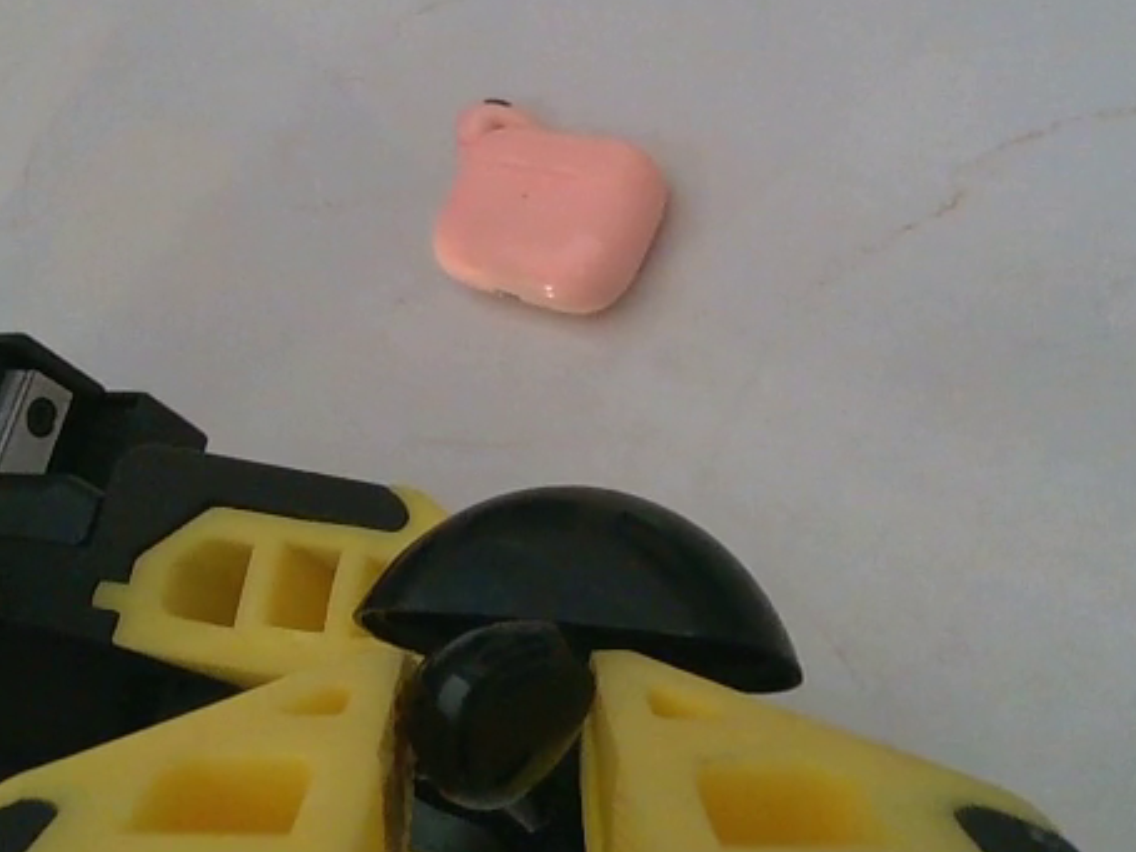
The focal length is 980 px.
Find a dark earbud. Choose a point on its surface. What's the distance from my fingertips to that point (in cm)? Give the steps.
Where the fingertips would meet: pixel (501, 701), depth ≈ 9.4 cm
Dark earbud: pixel (493, 700), depth ≈ 7.8 cm
Ahead = object depth - fingertip depth = 7.8 - 9.4 = -1.6 cm
Right of the fingertips ≈ -0.1 cm
Down from the fingertips ≈ -0.6 cm
Distance = sqrt(ahead^2 + right^2 + down^2) = sqrt((-1.6)^2 + (-0.1)^2 + (-0.6)^2) = 1.7 cm
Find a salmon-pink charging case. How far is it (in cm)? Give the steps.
Location: (548, 211)
Opposite edges: (519, 298), (572, 134)
Size in pixels = sqrt((572 - 519)^2 + (298 - 134)^2) = 172 px
Real size ≈ 4.3 cm
Distance = focal length * real size / size in pixels = 980 * 4.3 / 172 = 24.5 cm
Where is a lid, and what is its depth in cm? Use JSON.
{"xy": [580, 588], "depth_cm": 9.5}
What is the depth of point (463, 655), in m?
0.080
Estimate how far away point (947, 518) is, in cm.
18.7
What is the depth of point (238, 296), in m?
0.316
